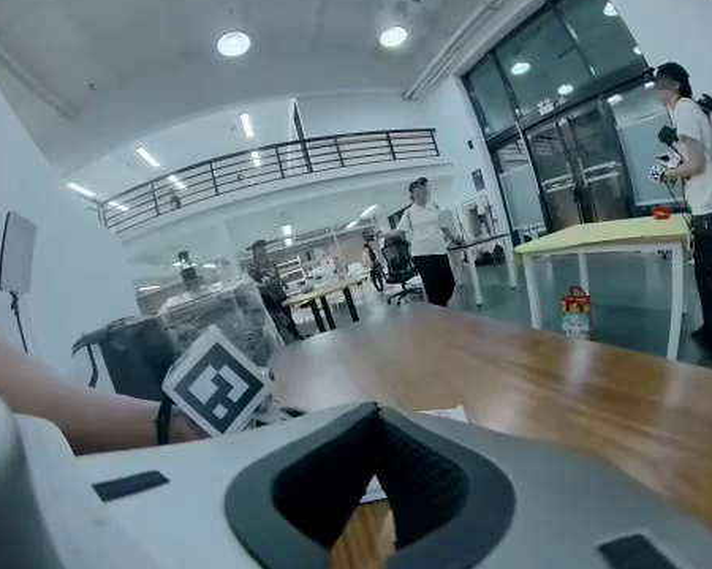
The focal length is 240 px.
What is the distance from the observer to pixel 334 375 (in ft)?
1.714

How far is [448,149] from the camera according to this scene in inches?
185.66

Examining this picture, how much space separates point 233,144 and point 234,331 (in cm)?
653.9

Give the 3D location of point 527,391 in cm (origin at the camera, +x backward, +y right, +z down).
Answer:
(-27.1, 24.2, 15.3)

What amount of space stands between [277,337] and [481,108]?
553.3 cm

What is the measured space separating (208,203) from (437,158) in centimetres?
467.1

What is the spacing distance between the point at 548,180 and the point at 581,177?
1.984ft

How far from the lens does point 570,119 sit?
2413 mm

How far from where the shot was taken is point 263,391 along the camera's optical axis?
0.593 feet

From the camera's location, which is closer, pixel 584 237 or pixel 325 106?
pixel 584 237

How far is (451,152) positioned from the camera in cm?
465.5

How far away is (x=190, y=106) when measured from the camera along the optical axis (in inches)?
143.21

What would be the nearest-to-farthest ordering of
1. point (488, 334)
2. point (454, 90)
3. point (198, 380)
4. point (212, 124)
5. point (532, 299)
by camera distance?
point (198, 380)
point (488, 334)
point (532, 299)
point (454, 90)
point (212, 124)

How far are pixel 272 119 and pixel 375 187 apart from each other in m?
3.462

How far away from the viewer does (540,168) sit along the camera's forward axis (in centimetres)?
323.4

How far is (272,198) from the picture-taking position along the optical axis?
411.8cm

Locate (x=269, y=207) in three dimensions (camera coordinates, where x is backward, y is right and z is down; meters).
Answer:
(-4.135, -1.560, -1.373)

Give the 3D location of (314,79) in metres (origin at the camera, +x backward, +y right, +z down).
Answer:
(-4.032, -0.948, -4.164)

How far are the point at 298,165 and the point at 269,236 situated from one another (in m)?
1.732

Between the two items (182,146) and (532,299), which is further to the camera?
(182,146)

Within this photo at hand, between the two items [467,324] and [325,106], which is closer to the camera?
[467,324]

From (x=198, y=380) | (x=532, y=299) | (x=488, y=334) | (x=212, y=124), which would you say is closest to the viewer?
(x=198, y=380)

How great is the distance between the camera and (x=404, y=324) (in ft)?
2.336
